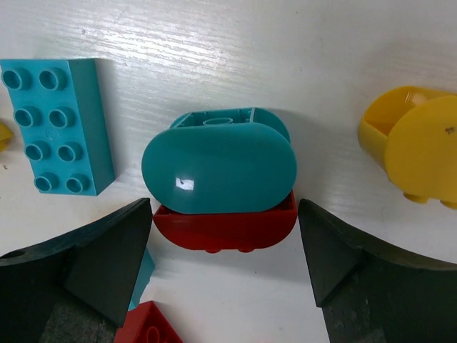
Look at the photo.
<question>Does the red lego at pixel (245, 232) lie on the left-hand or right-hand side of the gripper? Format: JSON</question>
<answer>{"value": "right"}</answer>
